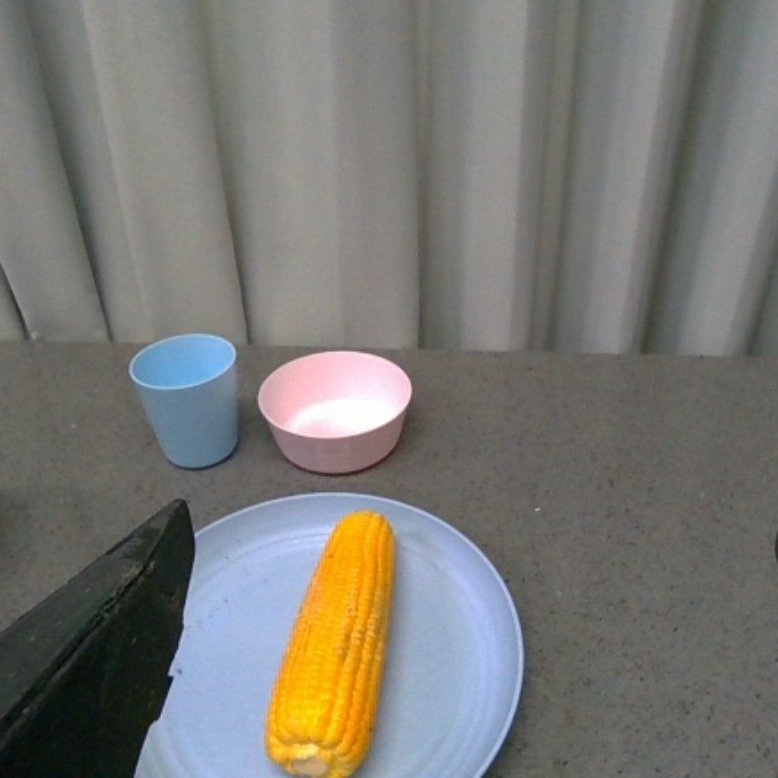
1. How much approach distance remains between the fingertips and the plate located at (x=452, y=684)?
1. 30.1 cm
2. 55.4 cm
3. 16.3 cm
3. 16.3 cm
